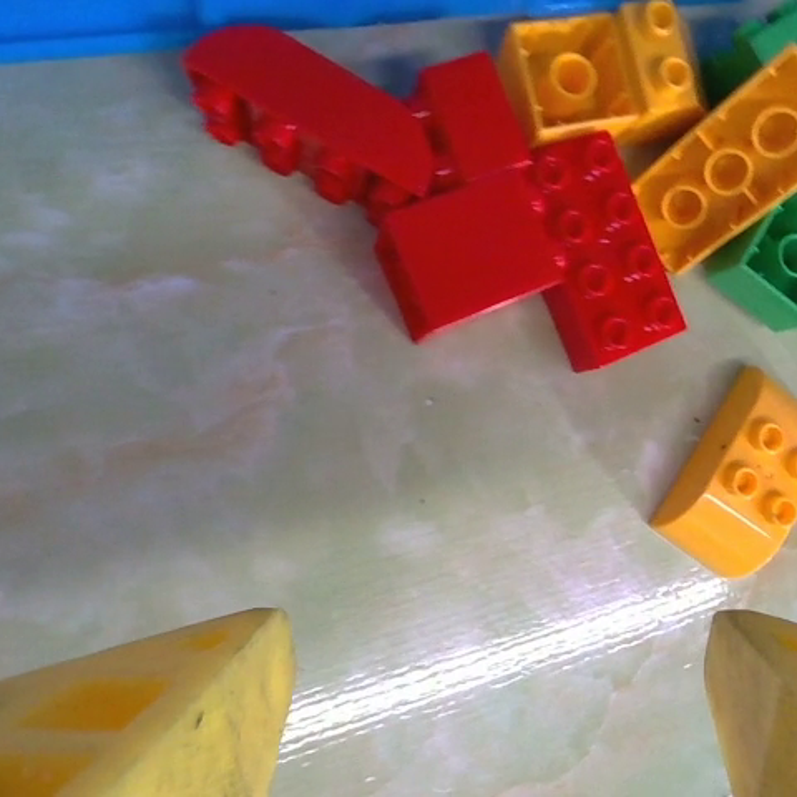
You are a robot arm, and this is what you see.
- The small red studded plastic brick at (467, 249) and the red lego at (615, 308): distance? I need it in mm. Number only.
= 48
- Checking: how far is the small red studded plastic brick at (467, 249) from my camera right now? I need it in mm. Number only.
= 165
- What does the small red studded plastic brick at (467, 249) measure across? I need it in mm. Number only.
= 32
- The small red studded plastic brick at (467, 249): how long? I need it in mm. Number only.
= 47
- Estimate how far from the lens the red lego at (615, 308) is. I need it in mm. Number only.
= 186
